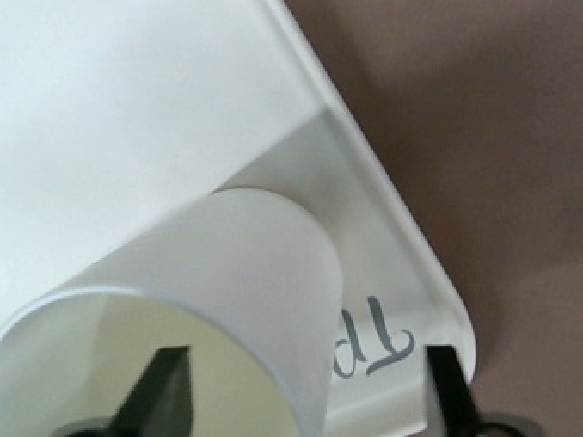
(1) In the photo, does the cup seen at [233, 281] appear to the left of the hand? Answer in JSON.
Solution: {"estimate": true}
